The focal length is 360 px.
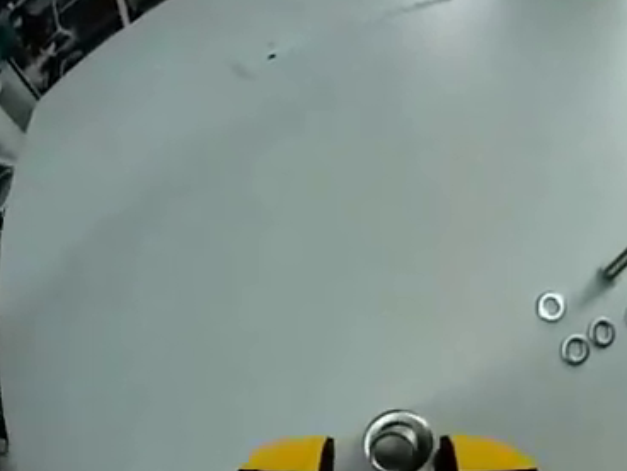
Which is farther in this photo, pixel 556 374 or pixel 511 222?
pixel 511 222

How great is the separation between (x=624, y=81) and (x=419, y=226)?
30.1 cm

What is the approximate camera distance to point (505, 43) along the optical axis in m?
0.304

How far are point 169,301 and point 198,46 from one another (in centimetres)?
38.5

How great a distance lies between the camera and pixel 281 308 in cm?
22.3

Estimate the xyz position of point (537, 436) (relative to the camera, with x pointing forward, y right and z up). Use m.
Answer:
(0.143, 0.118, -0.107)

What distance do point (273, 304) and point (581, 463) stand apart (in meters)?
0.212

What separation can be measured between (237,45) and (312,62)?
0.139 meters

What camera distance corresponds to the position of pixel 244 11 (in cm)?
48.6

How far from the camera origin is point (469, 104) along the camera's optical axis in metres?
0.268

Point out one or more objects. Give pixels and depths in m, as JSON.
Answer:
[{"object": "white round table", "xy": [324, 169], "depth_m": 0.268}, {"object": "steel washer", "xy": [397, 442], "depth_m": 0.113}]

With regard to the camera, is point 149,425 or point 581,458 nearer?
point 581,458

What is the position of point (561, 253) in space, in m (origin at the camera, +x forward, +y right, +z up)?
(0.188, 0.155, -0.008)

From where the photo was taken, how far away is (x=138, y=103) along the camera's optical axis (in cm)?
42.1

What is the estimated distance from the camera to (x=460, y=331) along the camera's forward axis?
0.185 metres

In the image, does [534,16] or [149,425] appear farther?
[534,16]

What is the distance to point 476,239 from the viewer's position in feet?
0.686

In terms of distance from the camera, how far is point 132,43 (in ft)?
1.926
